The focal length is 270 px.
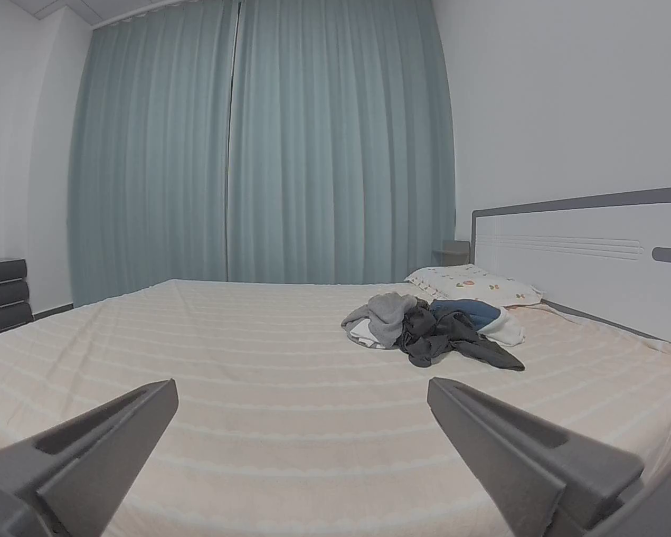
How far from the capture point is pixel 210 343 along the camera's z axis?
70.0 centimetres

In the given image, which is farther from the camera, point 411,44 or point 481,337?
point 411,44

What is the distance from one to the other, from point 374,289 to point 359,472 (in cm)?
126.6

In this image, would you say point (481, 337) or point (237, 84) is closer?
point (481, 337)

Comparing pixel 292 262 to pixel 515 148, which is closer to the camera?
pixel 515 148

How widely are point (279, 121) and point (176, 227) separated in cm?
111.3

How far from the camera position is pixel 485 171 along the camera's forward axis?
5.083ft

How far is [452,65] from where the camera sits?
1.726 m

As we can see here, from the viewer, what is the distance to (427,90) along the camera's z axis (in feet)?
6.050

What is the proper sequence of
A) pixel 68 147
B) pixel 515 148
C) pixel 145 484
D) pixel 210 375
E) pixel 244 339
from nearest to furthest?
pixel 145 484 < pixel 210 375 < pixel 244 339 < pixel 515 148 < pixel 68 147

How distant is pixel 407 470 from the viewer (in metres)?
0.324

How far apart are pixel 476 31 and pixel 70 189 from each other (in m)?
3.480

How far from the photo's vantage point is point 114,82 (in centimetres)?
164.0

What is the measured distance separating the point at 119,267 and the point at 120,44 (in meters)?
2.151

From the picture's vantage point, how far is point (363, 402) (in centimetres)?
49.2

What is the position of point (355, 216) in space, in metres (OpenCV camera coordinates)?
(0.141, -0.363, 1.919)

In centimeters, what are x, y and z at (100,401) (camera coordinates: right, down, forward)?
(-42.3, 25.7, 36.7)

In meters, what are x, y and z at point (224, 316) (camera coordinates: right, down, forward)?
(-0.403, 0.180, 0.944)

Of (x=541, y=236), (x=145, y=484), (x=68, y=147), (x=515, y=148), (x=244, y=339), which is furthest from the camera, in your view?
(x=68, y=147)

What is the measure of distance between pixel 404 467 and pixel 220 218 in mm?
1894

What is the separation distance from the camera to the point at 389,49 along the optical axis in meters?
1.781

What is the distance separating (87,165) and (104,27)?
1.549m

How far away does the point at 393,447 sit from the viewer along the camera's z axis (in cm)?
37.2
